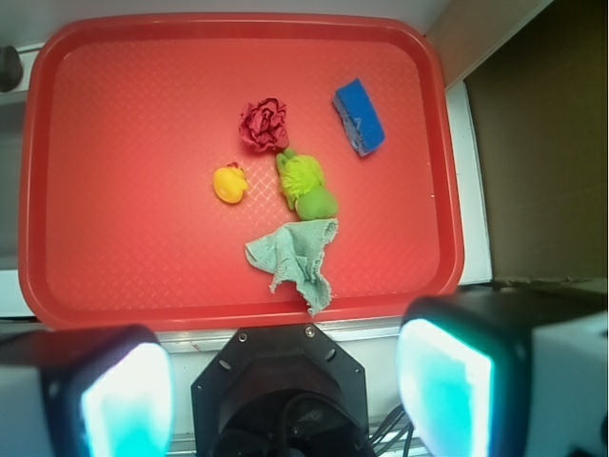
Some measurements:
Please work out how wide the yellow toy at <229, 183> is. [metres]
0.03 metres

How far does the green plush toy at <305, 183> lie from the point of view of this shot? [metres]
0.28 metres

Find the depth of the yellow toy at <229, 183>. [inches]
11 inches

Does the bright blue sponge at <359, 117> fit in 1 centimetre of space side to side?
no

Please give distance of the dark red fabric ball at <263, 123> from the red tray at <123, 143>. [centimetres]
14 centimetres

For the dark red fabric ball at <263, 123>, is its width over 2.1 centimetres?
yes

